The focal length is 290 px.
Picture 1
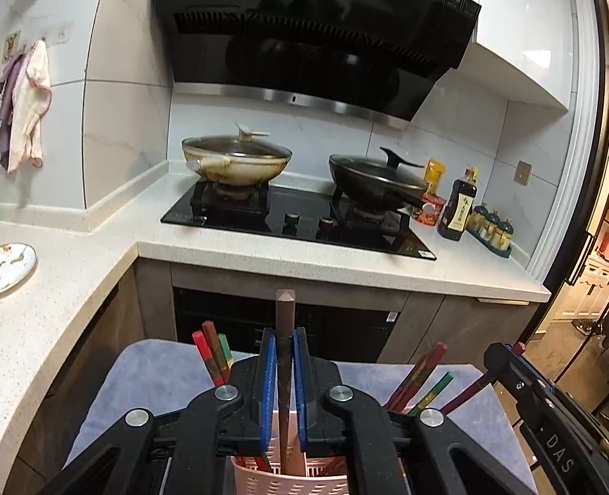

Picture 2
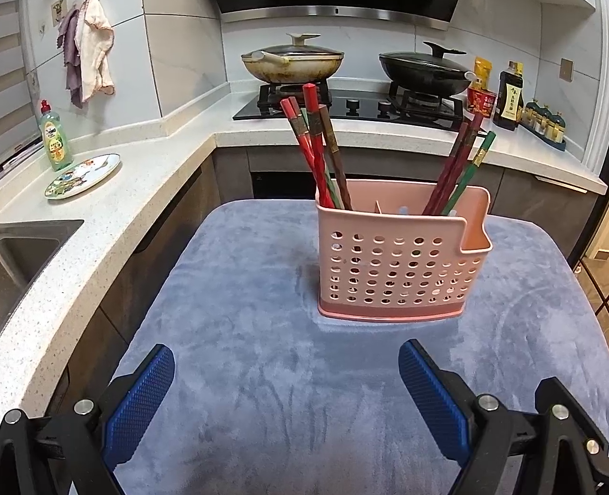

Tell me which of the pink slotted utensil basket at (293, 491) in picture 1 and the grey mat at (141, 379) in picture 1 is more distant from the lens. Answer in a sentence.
The grey mat is further.
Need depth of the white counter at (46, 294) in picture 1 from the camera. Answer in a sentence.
The camera is 34.9 cm from the white counter at (46, 294) in picture 1.
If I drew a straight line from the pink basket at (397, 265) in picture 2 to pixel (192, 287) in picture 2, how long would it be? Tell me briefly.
26.4 cm or so.
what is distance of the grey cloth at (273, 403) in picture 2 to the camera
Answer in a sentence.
The camera is 25.4 cm from the grey cloth at (273, 403) in picture 2.
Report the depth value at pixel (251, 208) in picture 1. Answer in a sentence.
It's roughly 81.7 cm from the lens.
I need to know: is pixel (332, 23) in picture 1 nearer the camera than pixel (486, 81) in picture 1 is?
Yes
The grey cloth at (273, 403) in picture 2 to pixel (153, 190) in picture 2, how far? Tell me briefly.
Around 39.0 cm, point to point.
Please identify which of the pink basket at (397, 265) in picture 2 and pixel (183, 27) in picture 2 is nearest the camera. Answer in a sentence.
It looks like the pink basket at (397, 265) in picture 2 is nearer.
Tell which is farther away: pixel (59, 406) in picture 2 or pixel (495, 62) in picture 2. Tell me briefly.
Pixel (495, 62) in picture 2, I'd say.
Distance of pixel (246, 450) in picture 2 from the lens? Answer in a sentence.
It's roughly 21.6 cm from the lens.
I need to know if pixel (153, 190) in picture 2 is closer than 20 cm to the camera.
No
